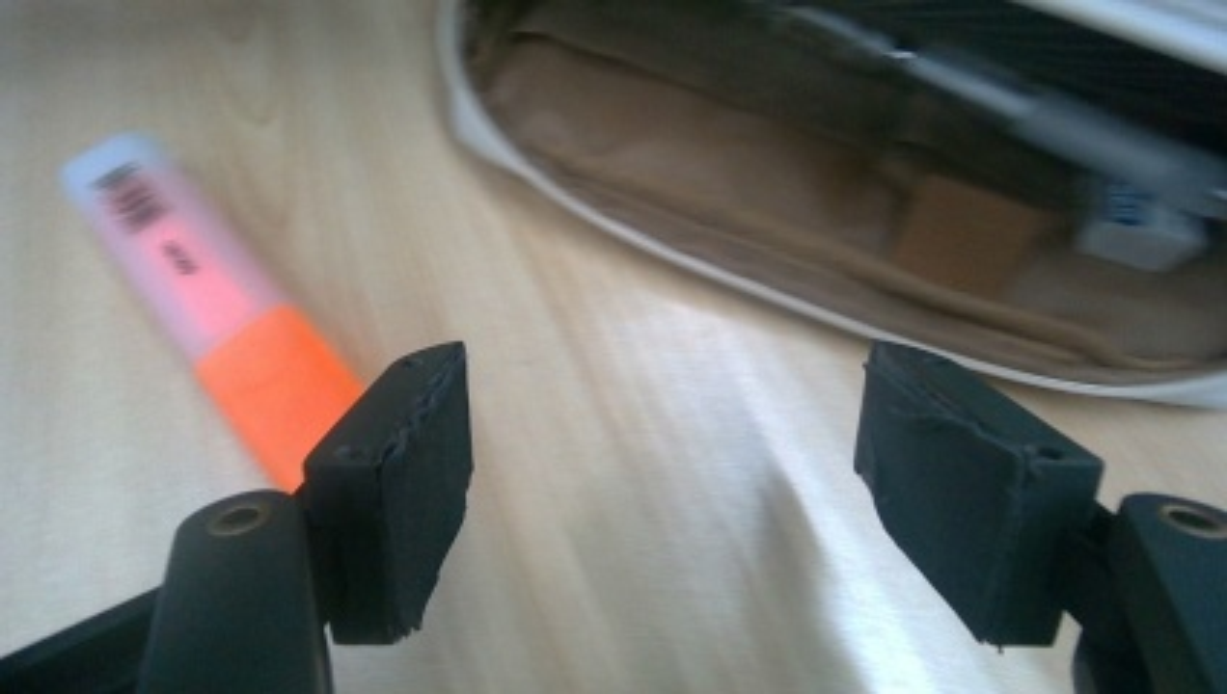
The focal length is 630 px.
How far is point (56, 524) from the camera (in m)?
0.133
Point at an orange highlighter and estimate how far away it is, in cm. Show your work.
Pixel: (279, 383)
Endpoints: (172, 333), (258, 270)
Size in pixels = sqrt((258 - 172)**2 + (333 - 270)**2) = 107 px
True size ~ 2.3 cm
Distance = focal length * true size / size in pixels = 630 * 2.3 / 107 = 13.5 cm
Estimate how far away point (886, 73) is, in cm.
16.5
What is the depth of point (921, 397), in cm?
8.2
